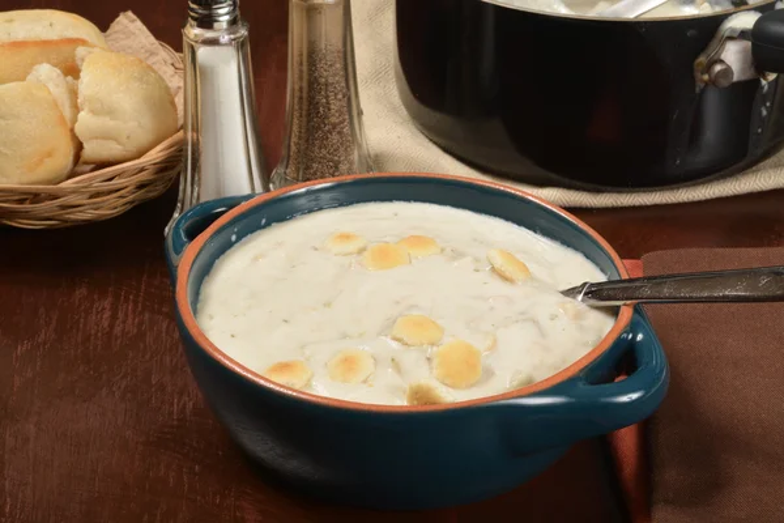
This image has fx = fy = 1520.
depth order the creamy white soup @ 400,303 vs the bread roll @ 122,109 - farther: the bread roll
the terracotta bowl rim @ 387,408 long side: 14.1cm
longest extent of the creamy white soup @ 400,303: 14.1cm
